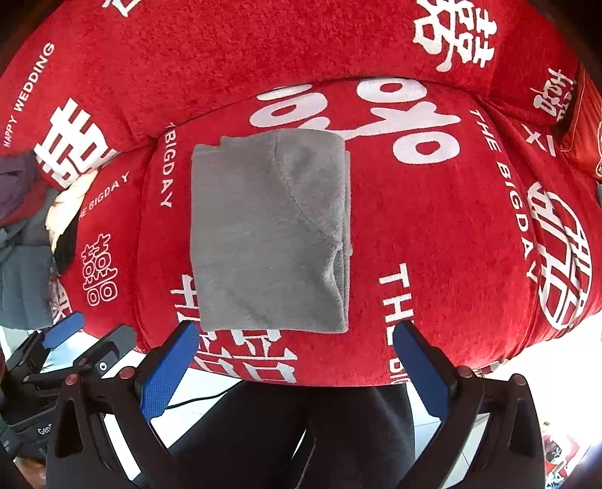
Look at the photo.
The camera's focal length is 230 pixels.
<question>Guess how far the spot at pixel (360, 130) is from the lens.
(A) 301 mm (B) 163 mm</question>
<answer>(A)</answer>
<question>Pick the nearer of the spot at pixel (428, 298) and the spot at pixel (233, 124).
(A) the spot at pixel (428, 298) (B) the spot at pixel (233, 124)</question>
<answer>(A)</answer>
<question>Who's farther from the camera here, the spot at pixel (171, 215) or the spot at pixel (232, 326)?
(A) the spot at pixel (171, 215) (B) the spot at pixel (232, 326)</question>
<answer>(A)</answer>
